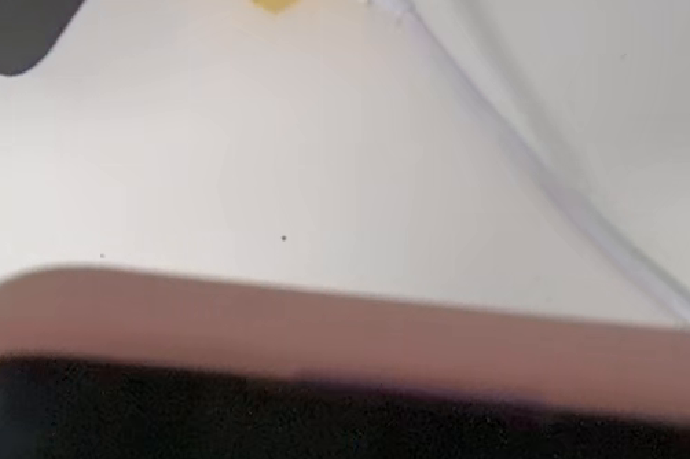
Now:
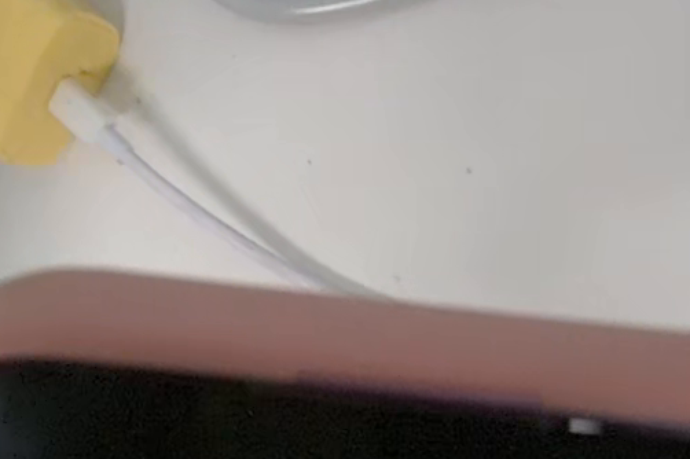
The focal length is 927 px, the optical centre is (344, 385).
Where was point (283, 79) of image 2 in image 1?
out of view
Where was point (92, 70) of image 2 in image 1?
out of view
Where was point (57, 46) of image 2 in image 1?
out of view
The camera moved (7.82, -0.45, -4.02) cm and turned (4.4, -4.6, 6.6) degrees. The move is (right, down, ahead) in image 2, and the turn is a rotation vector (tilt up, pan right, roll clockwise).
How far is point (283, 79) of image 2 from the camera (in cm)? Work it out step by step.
In image 1: out of view, so can't triangulate
Depth by eye ≈ 23.9 cm
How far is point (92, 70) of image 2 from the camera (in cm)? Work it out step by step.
In image 1: out of view, so can't triangulate
Depth by eye ≈ 24.8 cm
